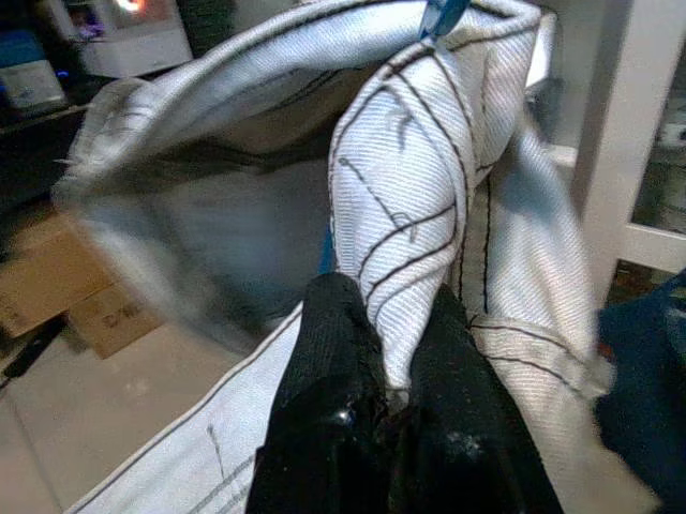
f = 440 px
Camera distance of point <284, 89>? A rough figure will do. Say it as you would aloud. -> nine centimetres
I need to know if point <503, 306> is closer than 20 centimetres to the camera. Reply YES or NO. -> YES
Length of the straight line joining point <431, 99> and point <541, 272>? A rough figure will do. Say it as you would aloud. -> six centimetres
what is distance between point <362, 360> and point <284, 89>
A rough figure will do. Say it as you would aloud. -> six centimetres
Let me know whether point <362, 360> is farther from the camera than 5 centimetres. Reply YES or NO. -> YES
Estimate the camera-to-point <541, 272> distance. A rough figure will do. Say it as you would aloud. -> ten centimetres
